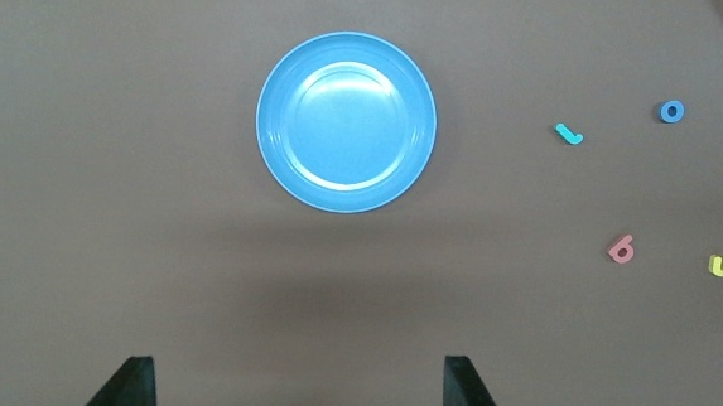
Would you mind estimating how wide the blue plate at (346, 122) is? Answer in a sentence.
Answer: Side to side, the width of the blue plate at (346, 122) is about 19.8 centimeters.
